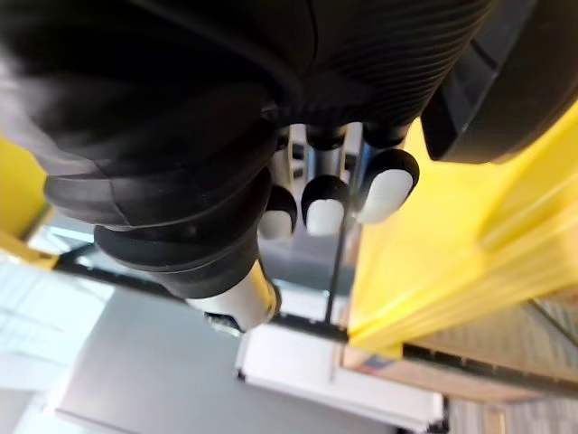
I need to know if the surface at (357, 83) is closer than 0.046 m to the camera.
no
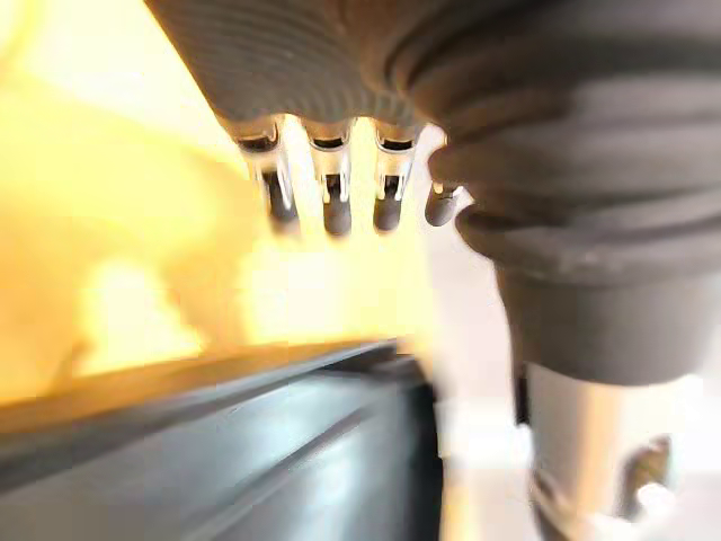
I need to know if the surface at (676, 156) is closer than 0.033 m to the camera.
no
